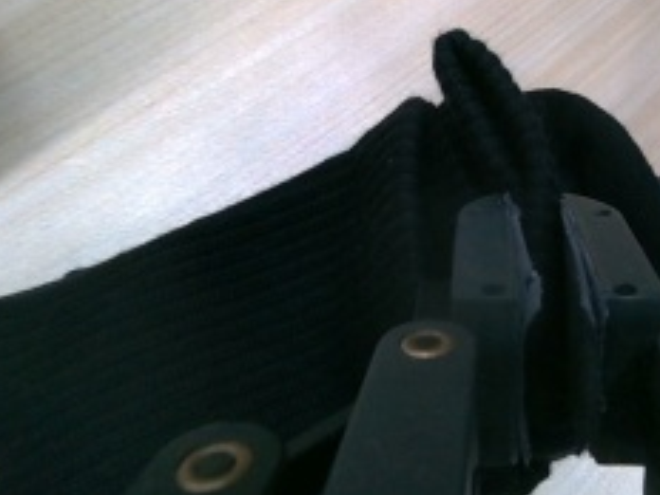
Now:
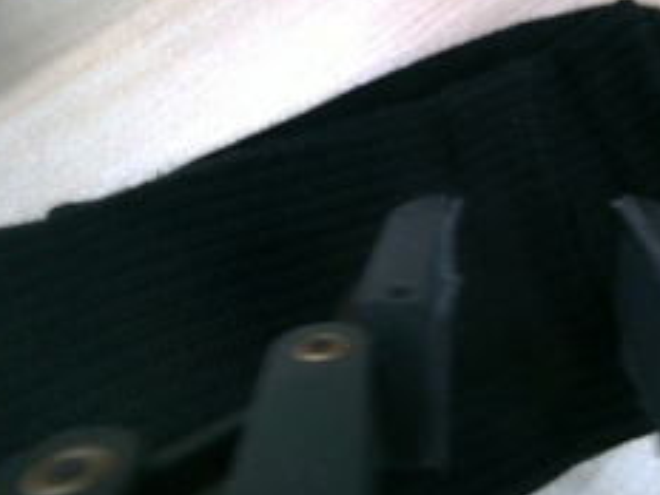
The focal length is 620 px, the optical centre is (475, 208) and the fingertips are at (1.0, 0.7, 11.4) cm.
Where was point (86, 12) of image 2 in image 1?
[89, 95]
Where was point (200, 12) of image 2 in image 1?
[188, 94]
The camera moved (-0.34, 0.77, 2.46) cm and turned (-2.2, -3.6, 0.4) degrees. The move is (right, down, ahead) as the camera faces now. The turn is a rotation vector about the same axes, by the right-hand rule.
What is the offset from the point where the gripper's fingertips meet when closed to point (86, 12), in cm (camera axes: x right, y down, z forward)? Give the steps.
Same point in image 1: (89, 95)
Lens distortion: small
Without the rotation = (89, 95) rotated by (2.2, 3.6, -0.4) degrees = (138, 77)
Parallax in y = 77 − 12 = 65 px
Pixels from centre = 77 − 208 = -131 px
Depth = (focal length × move down − pixels from centre × move ahead) / parallax = (620 × 0.77 − (-131) × 2.46) / 65 = (477.4 − (-322.26)) / 65 = 799.66 / 65 = 12.3 cm
Right of the camera = (x − centre x) × depth / focal length = (86 − 475) × 12.3 / 620 = -7.7 cm
Down from the camera = (y − centre y) × depth / focal length = (12 − 208) × 12.3 / 620 = -3.9 cm
From the fingertips = (right, down, depth) − fingertips = (-7.7, -3.9, 12.3) − (1.0, 0.7, 11.4) = (-8.7, -4.6, 0.9) cm
If I closed now, would that point be between the fingertips? no
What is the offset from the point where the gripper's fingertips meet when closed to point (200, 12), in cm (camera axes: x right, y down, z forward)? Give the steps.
Same point in image 1: (188, 94)
Lens distortion: small
Without the rotation = (188, 94) rotated by (2.2, 3.6, -0.4) degrees = (231, 74)
Parallax in y = 74 − 12 = 62 px
Pixels from centre = 74 − 208 = -134 px
Depth = (focal length × move down − pixels from centre × move ahead) / parallax = (620 × 0.77 − (-134) × 2.46) / 62 = (477.4 − (-329.64)) / 62 = 807.04 / 62 = 13.0 cm
Right of the camera = (x − centre x) × depth / focal length = (200 − 475) × 13.0 / 620 = -5.8 cm
Down from the camera = (y − centre y) × depth / focal length = (12 − 208) × 13.0 / 620 = -4.1 cm
From the fingertips = (right, down, depth) − fingertips = (-5.8, -4.1, 13.0) − (1.0, 0.7, 11.4) = (-6.8, -4.8, 1.6) cm
If I closed now, would that point be between the fingertips? no
